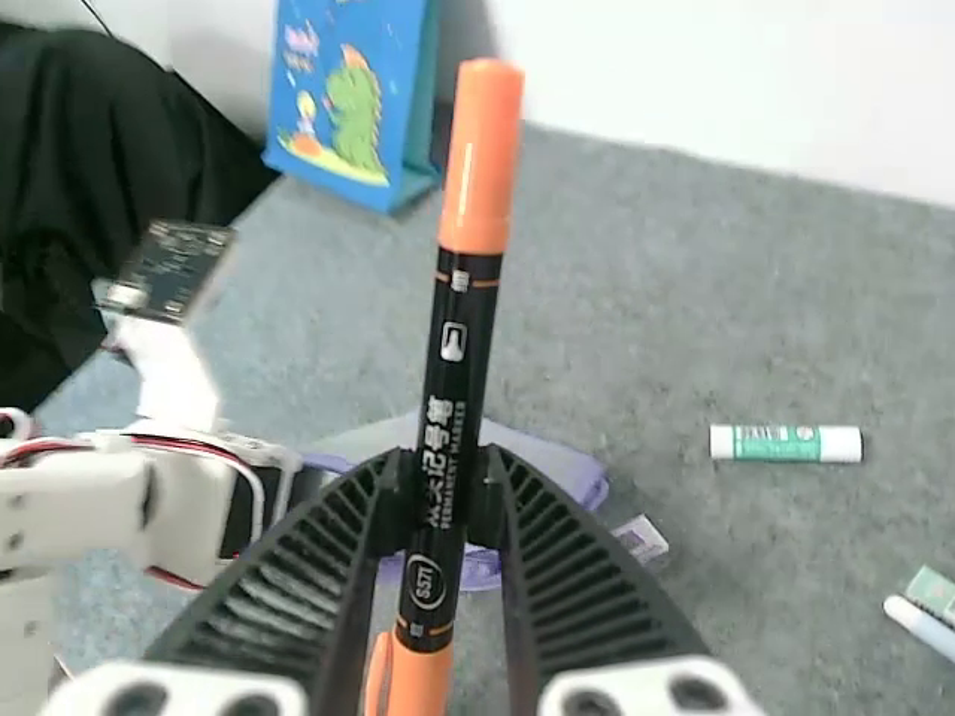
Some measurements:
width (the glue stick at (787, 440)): 2.3 cm
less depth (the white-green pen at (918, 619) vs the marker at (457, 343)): The marker
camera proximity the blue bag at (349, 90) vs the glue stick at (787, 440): The glue stick
